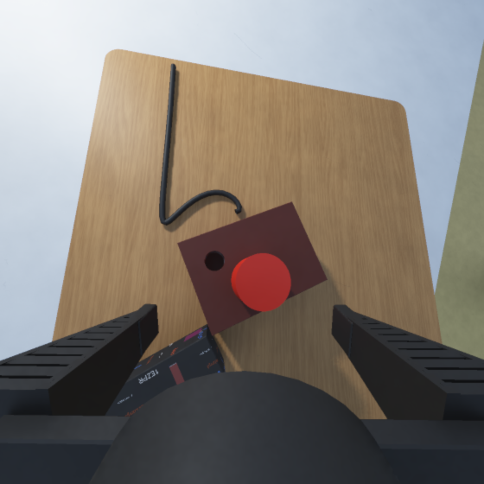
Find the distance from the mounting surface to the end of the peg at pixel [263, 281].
~32 millimeters
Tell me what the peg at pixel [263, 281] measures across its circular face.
~43 millimeters
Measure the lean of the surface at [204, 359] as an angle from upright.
~90°
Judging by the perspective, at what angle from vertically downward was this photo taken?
~13°
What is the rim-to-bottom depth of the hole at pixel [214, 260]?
~16 millimeters
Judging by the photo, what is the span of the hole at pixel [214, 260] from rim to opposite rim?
~18 millimeters
